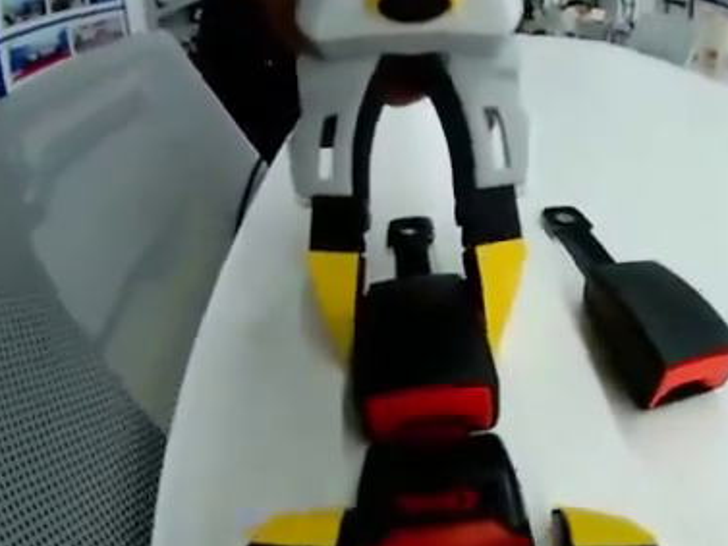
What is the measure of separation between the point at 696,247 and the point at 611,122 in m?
0.277

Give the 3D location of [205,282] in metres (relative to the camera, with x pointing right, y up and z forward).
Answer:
(-0.119, -0.004, 0.289)

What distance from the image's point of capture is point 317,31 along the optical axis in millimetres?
123

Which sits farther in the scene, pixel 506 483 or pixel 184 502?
pixel 184 502

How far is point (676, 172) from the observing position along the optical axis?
293 mm

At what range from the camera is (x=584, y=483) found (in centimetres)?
11.4

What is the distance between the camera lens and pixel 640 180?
0.925 feet

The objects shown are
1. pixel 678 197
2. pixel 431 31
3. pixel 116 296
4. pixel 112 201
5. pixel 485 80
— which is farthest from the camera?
pixel 678 197

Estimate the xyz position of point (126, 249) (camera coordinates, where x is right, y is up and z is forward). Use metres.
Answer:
(-0.156, 0.020, 0.234)

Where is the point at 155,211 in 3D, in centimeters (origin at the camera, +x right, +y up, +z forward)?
(-15.1, 4.8, 26.5)

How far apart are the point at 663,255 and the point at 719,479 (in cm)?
15.0

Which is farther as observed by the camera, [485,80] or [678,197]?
[678,197]

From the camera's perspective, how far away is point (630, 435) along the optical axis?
0.405 ft

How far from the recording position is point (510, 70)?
146 mm

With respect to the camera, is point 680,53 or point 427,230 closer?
point 427,230

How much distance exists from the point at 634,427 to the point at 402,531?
0.337 ft

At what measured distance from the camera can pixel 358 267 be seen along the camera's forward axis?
0.532ft

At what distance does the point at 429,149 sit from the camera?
36.5 cm

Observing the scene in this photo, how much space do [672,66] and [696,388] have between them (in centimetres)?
140.7

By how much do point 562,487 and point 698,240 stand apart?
212mm

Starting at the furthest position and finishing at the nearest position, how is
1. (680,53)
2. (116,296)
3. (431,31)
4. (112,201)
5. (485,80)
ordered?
1. (680,53)
2. (112,201)
3. (116,296)
4. (485,80)
5. (431,31)

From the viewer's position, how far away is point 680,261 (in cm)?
19.6

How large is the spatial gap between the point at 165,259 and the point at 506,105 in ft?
0.759
